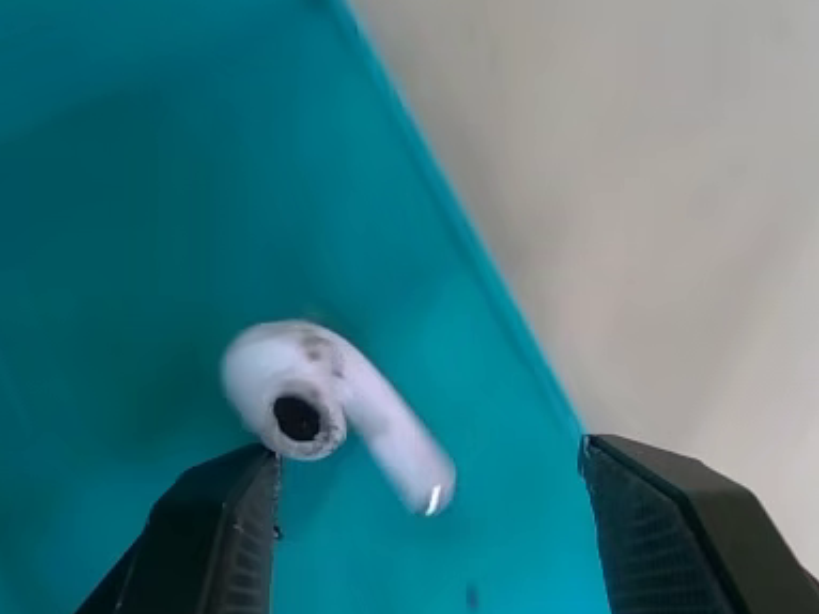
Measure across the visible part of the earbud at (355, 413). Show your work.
Actual span ≈ 3.1 cm
Edges: (222, 358), (441, 449)
Apparent span = √((441 - 222)² + (449 - 358)²) = 237 px
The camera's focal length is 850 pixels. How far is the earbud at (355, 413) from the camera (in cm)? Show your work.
Depth = focal length × actual span / apparent span = 850 × 3.1 / 237 = 11.1 cm
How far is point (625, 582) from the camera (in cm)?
9.1
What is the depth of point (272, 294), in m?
0.115
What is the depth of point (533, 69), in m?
0.130
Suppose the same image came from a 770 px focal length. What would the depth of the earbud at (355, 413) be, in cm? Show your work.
Depth = focal length × actual span / apparent span = 770 × 3.1 / 237 = 10.1 cm
